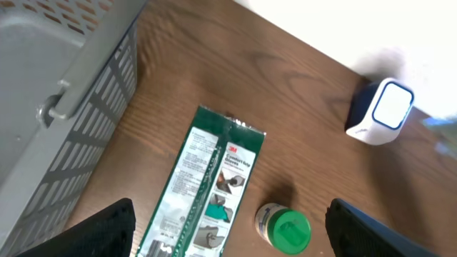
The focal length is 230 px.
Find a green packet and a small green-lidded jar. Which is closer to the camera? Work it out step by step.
Green packet: at (197, 207), depth: about 39.5 cm
Small green-lidded jar: at (283, 227), depth: about 35.8 cm
Compare the depths: 35.8 < 39.5
Closer: small green-lidded jar
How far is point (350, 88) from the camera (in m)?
0.534
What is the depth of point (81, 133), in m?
0.212
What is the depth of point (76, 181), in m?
0.272
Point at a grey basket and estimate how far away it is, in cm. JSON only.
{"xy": [68, 38], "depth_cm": 37.3}
